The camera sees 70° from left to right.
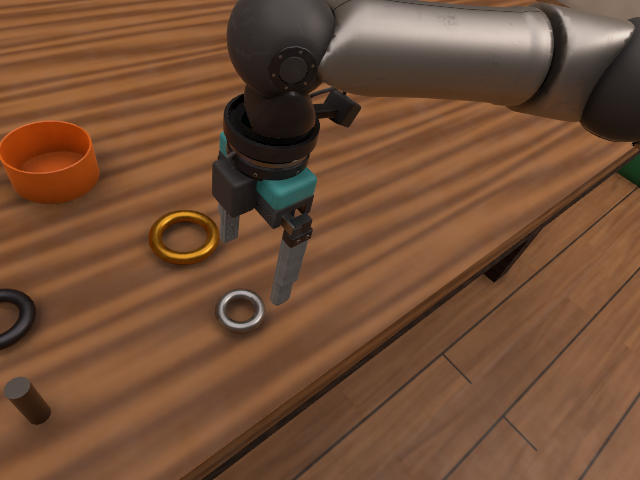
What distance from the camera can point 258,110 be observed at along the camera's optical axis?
0.299m

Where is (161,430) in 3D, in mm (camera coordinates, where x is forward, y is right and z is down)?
(447, -156, 187)

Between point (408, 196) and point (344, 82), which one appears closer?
point (344, 82)

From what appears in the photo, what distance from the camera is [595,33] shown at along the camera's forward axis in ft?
1.001

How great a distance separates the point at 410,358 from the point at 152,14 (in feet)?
4.017

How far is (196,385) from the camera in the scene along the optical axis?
481 mm

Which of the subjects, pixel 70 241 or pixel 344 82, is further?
pixel 70 241

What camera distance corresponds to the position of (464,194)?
758mm

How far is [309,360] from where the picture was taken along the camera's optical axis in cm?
52.0

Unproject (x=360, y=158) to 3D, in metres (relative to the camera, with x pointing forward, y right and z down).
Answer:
(0.773, 0.069, -0.139)

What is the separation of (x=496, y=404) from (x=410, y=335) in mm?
341

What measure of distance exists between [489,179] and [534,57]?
0.514 m

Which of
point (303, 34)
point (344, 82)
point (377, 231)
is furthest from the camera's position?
point (377, 231)

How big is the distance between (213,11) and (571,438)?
158.8cm

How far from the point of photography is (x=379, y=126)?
2.767 ft

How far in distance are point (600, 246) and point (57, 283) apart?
217.1 centimetres

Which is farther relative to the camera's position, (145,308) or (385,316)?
(385,316)

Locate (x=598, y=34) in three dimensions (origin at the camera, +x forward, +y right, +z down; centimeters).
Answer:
(30.5, 18.7, -13.8)

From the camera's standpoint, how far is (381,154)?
79.0 cm

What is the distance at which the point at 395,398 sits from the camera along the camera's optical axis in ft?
4.649

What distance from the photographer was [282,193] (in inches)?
13.00

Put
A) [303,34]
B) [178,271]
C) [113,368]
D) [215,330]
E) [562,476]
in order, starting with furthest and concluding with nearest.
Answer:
[562,476], [178,271], [215,330], [113,368], [303,34]

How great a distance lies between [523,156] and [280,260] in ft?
2.140
